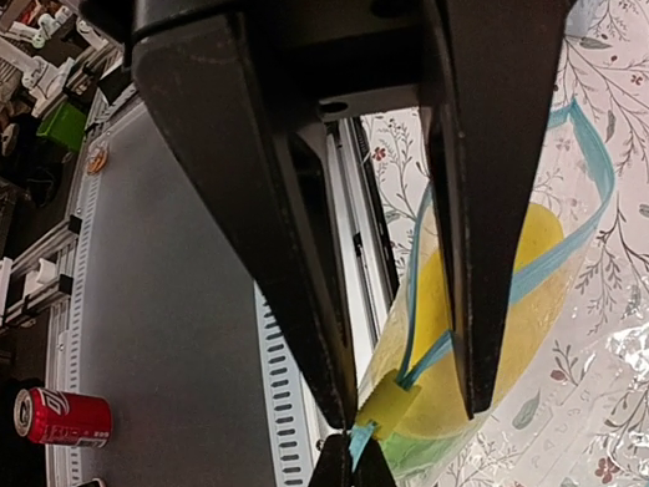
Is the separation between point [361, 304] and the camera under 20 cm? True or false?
False.

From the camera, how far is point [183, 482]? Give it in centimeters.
Roughly 37.0 cm from the viewpoint.

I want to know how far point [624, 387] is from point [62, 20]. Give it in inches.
~51.0 in

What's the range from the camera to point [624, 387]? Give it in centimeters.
I'd estimate 22.7 cm.

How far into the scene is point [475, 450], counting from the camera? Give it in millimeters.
264 mm.

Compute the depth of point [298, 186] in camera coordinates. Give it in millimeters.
75 mm or so.

